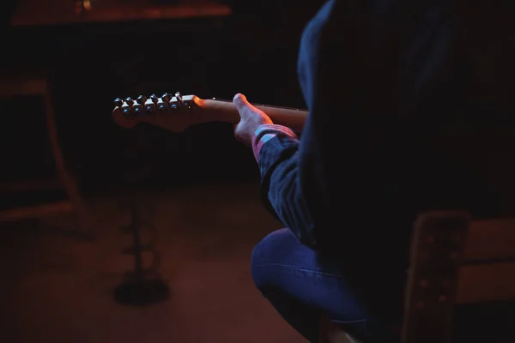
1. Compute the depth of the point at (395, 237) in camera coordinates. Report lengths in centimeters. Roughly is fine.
164 cm
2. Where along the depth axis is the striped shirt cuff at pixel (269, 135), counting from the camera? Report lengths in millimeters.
1880 mm
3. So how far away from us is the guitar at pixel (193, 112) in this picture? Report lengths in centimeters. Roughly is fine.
224 cm
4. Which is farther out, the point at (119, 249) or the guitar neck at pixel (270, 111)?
the point at (119, 249)
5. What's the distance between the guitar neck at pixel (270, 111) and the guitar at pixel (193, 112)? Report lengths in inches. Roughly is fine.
8 in
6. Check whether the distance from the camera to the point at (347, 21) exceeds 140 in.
no
